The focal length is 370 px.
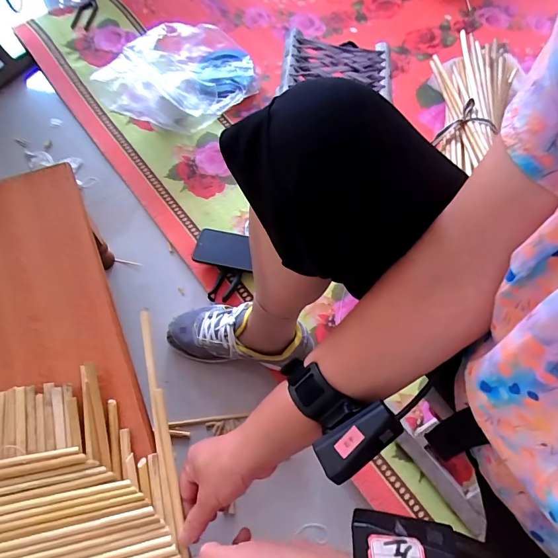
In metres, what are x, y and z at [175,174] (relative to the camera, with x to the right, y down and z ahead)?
(-0.220, -0.221, 0.783)

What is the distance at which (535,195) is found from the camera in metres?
0.211

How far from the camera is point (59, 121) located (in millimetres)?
828

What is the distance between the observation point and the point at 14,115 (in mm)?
831

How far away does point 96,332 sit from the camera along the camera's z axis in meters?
0.438

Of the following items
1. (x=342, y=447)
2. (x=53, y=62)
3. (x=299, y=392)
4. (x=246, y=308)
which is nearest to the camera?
(x=342, y=447)

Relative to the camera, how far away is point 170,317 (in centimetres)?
66.6

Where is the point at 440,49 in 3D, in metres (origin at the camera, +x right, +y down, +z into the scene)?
(0.442, -0.628, 1.009)

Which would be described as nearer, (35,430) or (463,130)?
(35,430)

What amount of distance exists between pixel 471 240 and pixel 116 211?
679 millimetres

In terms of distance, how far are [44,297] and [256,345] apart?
29.2 centimetres

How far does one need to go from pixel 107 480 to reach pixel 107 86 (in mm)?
709

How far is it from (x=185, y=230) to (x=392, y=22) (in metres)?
0.843

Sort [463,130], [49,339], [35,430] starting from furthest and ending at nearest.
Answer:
[463,130]
[49,339]
[35,430]

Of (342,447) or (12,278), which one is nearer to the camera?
(342,447)

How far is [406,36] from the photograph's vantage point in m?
1.057

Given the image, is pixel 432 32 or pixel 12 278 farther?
pixel 432 32

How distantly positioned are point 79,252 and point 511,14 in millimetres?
1395

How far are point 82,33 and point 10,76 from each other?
198 mm

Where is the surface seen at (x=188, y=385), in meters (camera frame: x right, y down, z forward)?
(-0.160, 0.188, 0.652)

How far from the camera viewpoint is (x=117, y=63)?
2.373 feet

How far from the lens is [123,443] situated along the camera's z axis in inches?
14.92

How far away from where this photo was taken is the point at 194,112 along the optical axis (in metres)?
0.781
